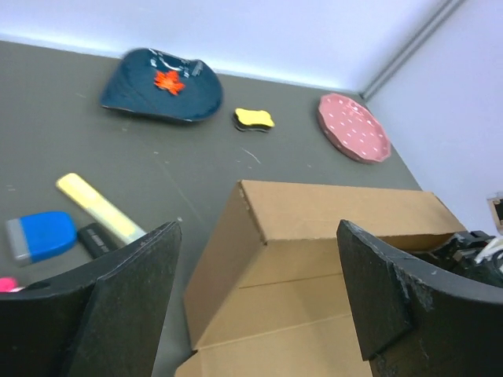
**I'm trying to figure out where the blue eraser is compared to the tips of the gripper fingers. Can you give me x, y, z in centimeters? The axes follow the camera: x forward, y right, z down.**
14.5, -20.7, 2.6

